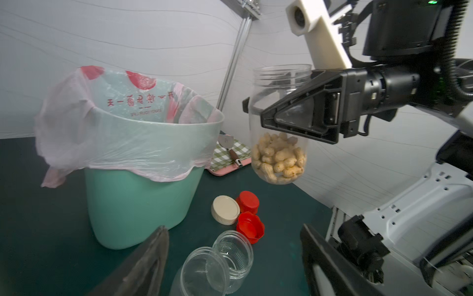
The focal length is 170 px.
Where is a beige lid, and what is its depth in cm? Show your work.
Location: (225, 208)
Edges: (212, 203), (238, 216)
Apparent size = √((238 - 212)² + (216 - 203)²) = 29 px
True size ≈ 7.6 cm
Distance from the camera = focal length × true size / apparent size = 170 × 7.6 / 29 = 44.6 cm
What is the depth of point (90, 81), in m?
0.263
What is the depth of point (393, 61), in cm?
17.3
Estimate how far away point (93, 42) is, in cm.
44.4
